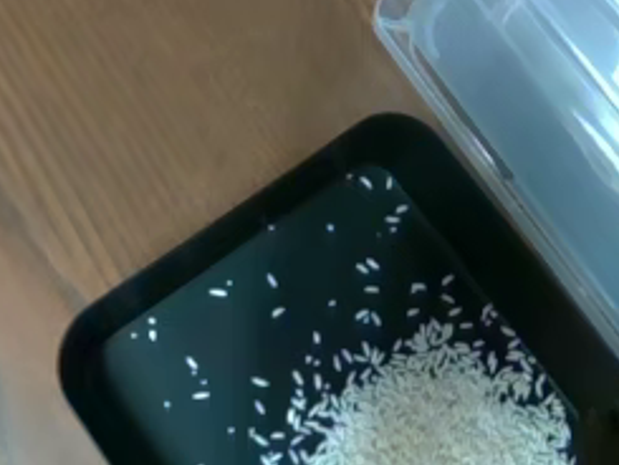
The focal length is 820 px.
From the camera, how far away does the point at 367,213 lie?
0.382 metres

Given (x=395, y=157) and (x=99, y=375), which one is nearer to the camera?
(x=99, y=375)

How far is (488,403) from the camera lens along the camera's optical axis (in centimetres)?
37.3

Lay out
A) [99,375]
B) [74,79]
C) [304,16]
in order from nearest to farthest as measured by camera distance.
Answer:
[99,375] < [74,79] < [304,16]

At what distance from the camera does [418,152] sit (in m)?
0.392

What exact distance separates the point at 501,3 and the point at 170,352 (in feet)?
0.644

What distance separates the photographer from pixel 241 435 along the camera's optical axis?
344mm

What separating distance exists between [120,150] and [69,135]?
0.024 meters

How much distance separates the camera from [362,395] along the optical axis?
1.181 feet

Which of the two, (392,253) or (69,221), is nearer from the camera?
(69,221)

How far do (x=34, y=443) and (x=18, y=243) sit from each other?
0.270ft

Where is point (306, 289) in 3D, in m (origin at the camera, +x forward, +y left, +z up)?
(0.366, 0.002, -0.024)

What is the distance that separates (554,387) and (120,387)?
0.190m

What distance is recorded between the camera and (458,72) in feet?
1.297

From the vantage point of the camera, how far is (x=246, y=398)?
0.348 m

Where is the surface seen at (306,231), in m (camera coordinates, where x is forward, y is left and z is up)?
(0.373, 0.002, 0.001)

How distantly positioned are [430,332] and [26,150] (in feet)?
0.643

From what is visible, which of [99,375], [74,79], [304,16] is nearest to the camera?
[99,375]

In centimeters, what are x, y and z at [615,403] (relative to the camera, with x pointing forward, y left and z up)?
(38.5, -13.3, -7.4)

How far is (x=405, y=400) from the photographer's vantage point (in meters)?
0.364

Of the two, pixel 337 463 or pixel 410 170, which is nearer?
pixel 337 463

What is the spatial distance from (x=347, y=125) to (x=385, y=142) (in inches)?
0.78

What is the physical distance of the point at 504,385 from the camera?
376 millimetres
